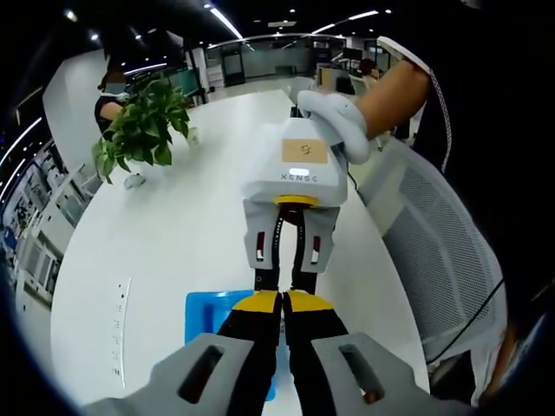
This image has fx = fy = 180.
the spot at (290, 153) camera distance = 0.097 m
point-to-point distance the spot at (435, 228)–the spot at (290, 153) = 0.329 m
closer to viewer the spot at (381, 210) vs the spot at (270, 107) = the spot at (381, 210)
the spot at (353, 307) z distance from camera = 0.251 m
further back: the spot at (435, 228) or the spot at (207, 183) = the spot at (207, 183)
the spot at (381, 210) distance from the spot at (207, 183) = 0.478 m
